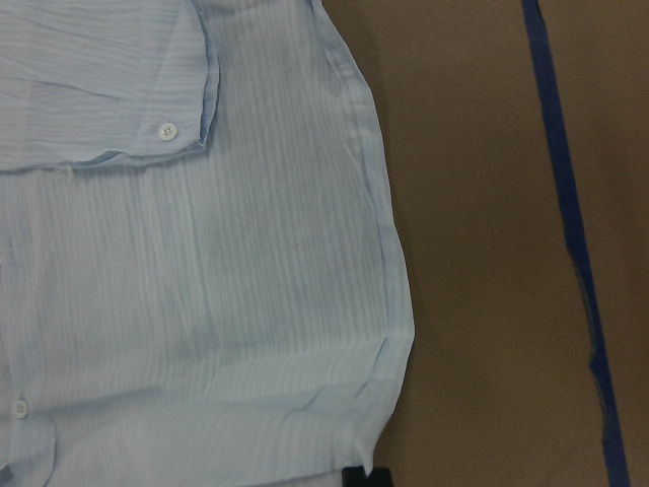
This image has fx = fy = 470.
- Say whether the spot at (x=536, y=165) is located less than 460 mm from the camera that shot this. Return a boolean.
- True
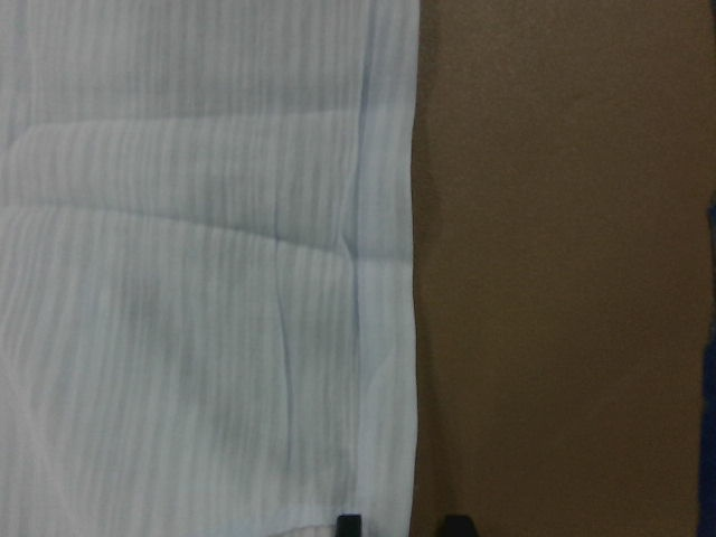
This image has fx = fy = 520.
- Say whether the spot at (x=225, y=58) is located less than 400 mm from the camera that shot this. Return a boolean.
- True
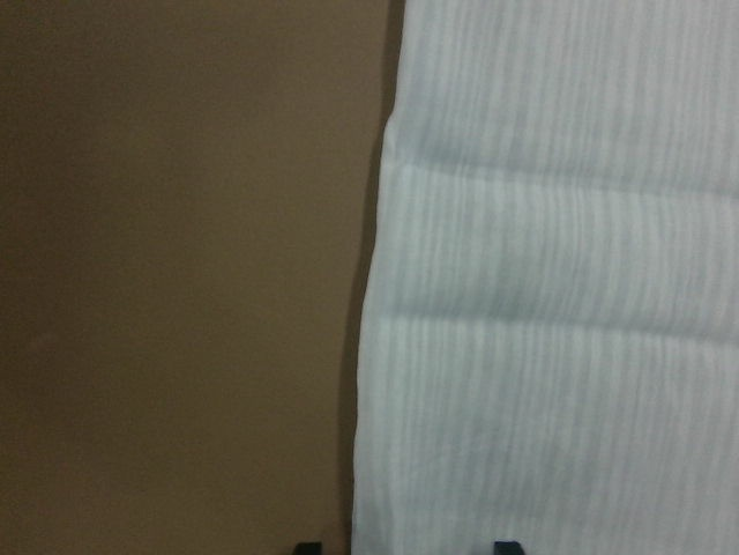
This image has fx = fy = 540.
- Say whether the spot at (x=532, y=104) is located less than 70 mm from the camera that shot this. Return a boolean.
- False
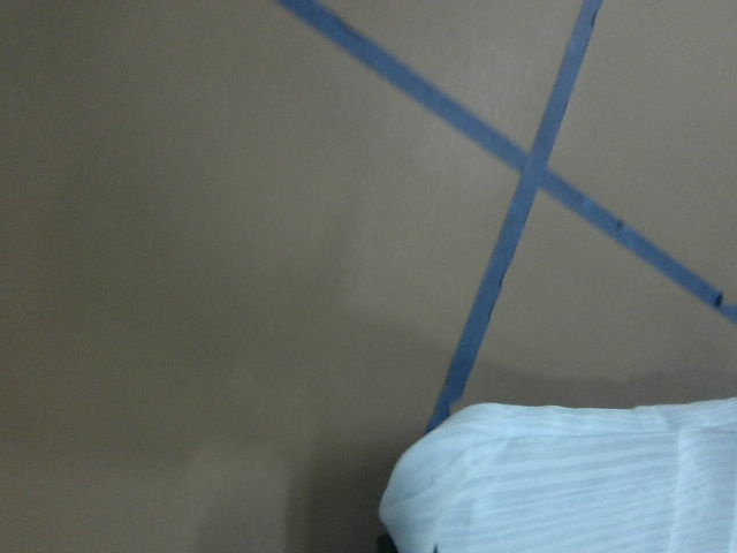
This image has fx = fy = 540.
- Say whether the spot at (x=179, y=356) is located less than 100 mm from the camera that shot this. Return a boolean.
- False
